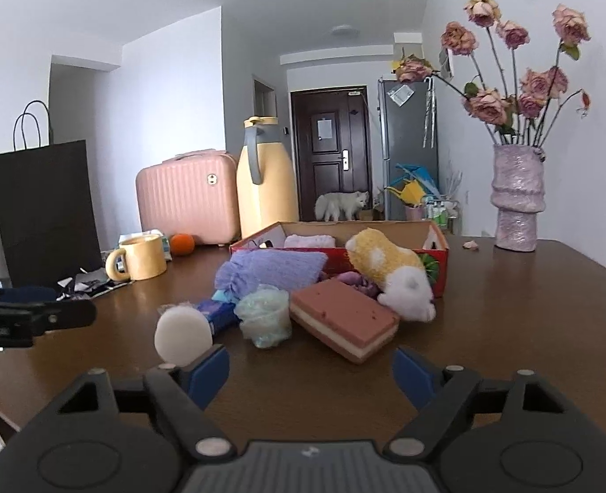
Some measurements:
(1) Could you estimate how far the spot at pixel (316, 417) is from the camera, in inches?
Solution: Estimated at 9.2 in.
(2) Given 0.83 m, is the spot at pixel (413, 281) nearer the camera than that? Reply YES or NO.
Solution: YES
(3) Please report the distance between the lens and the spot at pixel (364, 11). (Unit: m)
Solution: Roughly 2.870 m.
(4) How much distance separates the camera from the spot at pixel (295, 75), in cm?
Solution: Depth: 467.1 cm.
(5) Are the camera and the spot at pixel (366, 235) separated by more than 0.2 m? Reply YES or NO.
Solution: YES
